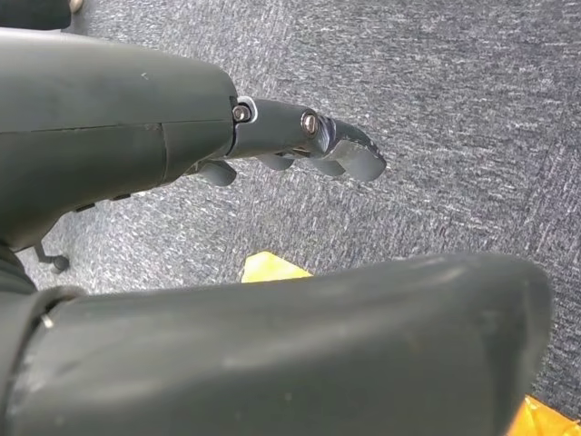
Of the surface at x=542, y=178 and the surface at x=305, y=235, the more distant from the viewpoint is the surface at x=305, y=235.
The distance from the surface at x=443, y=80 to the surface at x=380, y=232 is 282 mm.
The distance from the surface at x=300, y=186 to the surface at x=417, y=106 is 268 mm.
